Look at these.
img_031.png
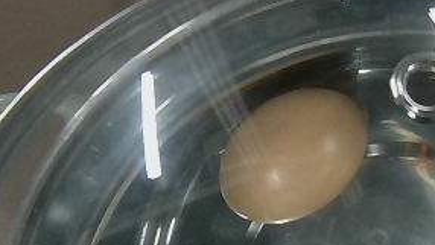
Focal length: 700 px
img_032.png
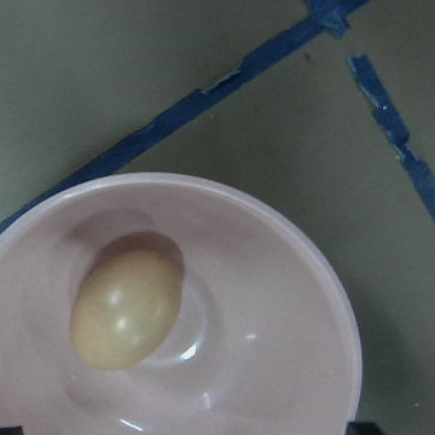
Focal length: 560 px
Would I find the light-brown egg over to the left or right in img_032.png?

left

